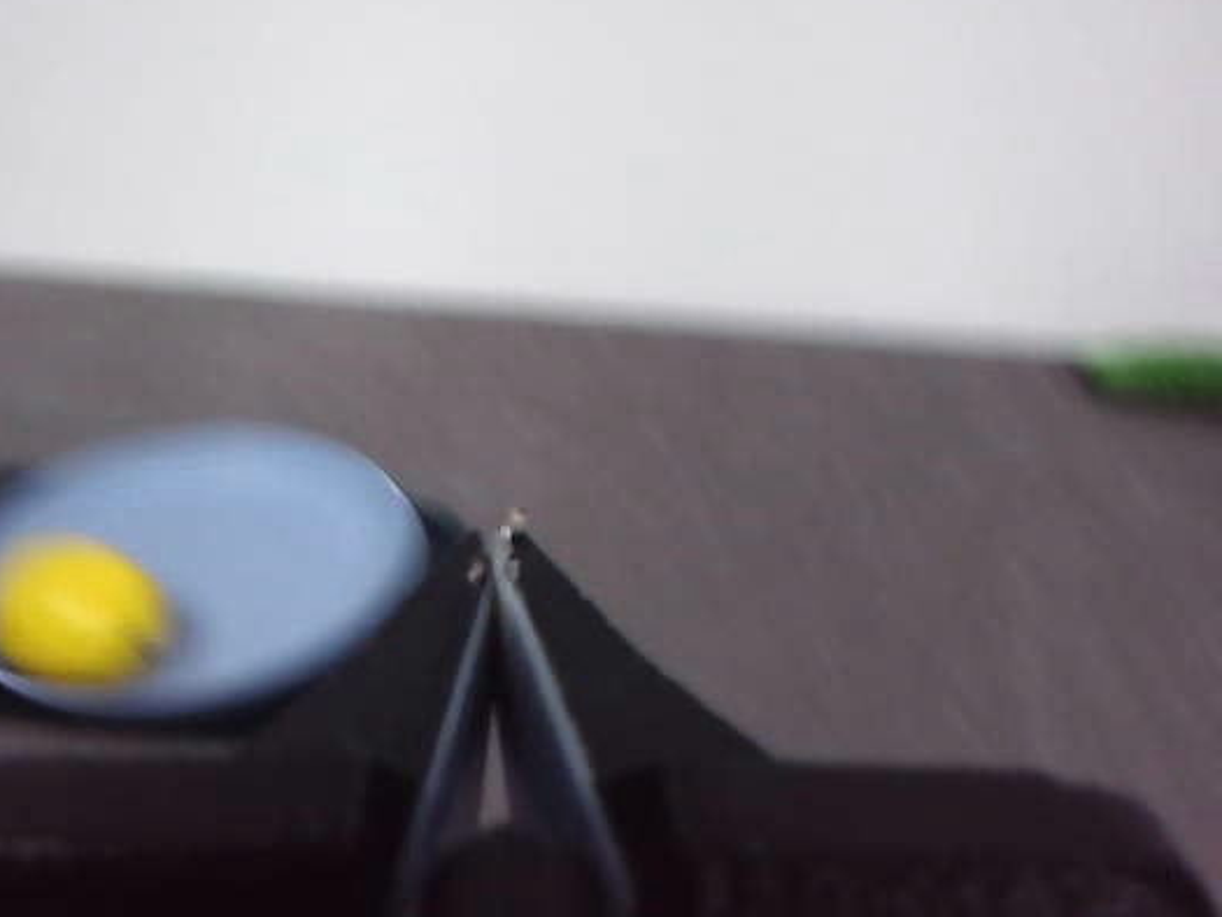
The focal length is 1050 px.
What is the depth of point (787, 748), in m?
0.417
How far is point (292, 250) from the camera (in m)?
0.838
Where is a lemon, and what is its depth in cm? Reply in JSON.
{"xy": [70, 613], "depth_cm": 40.0}
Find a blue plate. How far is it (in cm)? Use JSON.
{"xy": [282, 545], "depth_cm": 50.7}
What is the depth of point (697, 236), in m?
0.786
